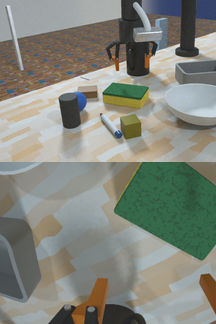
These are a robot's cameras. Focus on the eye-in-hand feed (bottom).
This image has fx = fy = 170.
Find the depth of the sponge at (176,204).
Roughly 13.3 cm
How far off is the spot at (123,239) from whoever took this picture?
Roughly 18.9 cm
Between the spot at (28,287) and the spot at (162,202), which is at greater depth?
The spot at (28,287)
Is the spot at (30,167) less than 6.1 cm from the camera? Reply YES or NO.
NO
